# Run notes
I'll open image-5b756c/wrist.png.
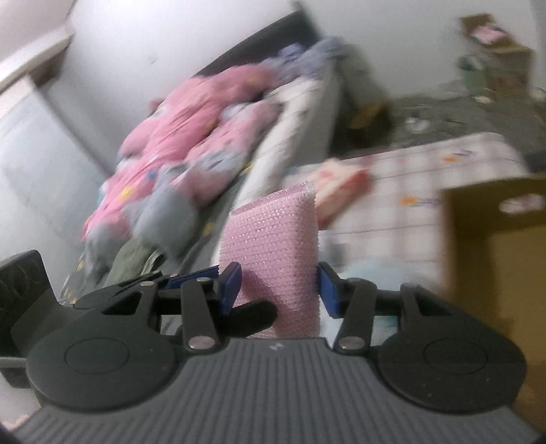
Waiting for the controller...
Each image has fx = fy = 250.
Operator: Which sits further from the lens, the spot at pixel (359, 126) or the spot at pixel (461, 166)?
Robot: The spot at pixel (359, 126) lies farther out.
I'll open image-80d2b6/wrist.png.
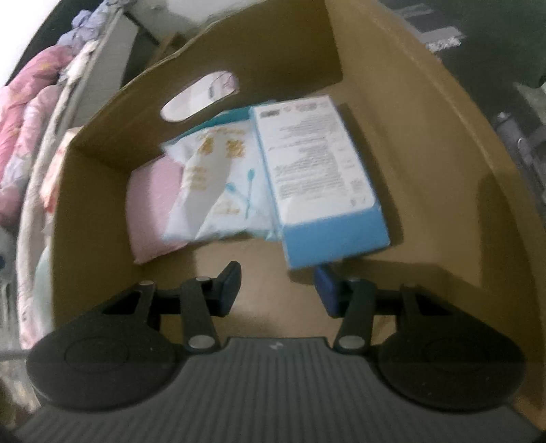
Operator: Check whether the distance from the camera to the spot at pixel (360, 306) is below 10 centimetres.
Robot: yes
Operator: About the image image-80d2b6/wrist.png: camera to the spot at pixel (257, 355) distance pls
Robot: The depth is 5 centimetres.
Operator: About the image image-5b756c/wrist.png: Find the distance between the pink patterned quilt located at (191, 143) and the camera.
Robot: 122 centimetres or so.
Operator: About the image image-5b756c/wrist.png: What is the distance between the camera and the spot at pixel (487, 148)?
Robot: Somewhere near 38 centimetres.
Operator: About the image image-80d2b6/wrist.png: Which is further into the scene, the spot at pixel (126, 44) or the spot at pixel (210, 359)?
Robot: It's the spot at pixel (126, 44).
